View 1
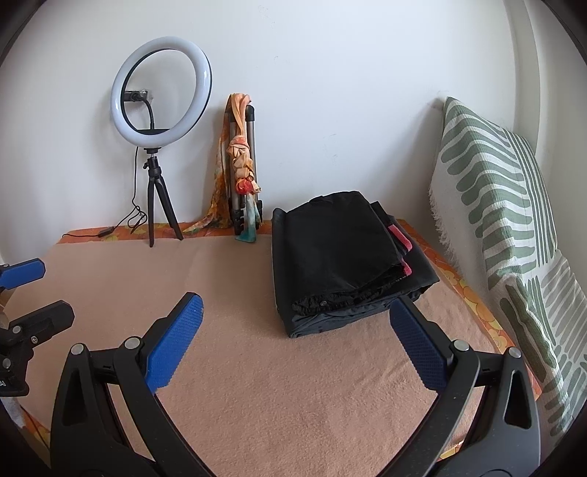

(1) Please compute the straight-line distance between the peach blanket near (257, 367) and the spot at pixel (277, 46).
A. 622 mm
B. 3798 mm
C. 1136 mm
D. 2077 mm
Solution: A. 622 mm
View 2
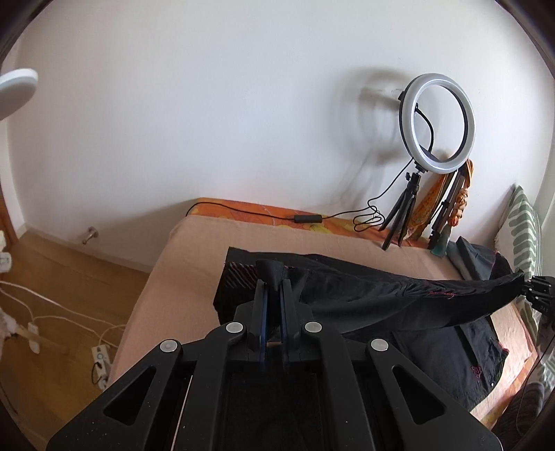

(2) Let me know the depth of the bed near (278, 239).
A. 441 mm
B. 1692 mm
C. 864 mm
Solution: A. 441 mm
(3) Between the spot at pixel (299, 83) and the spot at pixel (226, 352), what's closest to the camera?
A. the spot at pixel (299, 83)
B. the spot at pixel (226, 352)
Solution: B. the spot at pixel (226, 352)
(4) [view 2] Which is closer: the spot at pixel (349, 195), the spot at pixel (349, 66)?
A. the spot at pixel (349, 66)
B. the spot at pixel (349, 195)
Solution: A. the spot at pixel (349, 66)
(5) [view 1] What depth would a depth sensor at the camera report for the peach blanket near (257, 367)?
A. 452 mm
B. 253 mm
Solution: B. 253 mm
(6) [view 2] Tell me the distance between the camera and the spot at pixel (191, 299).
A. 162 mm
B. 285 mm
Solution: B. 285 mm
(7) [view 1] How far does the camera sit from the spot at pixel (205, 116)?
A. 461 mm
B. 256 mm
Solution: A. 461 mm
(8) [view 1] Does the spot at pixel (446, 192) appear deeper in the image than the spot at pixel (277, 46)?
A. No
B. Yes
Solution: B. Yes
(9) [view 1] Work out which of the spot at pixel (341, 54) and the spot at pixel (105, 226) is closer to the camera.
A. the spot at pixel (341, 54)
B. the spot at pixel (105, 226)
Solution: A. the spot at pixel (341, 54)
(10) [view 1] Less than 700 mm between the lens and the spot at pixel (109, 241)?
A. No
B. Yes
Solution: B. Yes
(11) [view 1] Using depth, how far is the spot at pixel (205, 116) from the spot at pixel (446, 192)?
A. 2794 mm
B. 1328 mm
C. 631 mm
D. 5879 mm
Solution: C. 631 mm
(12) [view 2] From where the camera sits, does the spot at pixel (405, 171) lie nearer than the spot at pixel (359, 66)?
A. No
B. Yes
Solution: A. No
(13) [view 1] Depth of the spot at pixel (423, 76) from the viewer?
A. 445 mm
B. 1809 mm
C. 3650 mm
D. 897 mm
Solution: A. 445 mm
